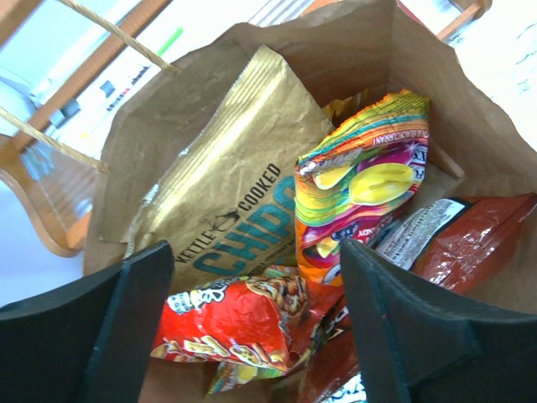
How far is the small red packet at pixel column 243, row 323 displaced sideways from the gripper fingers (cm)? Just about 0.9 centimeters to the left.
How far is the red foil bag at pixel column 470, row 243 displaced sideways from the gripper fingers (cm)? Just about 11.2 centimeters to the right.
How far is the orange packet at pixel column 361, row 185 displaced sideways from the gripper fingers (cm)? Just about 6.9 centimeters to the right.
How far is the tan-and-teal chip bag at pixel column 226, row 193 displaced sideways from the gripper fingers (cm)? Just about 2.2 centimeters to the left.
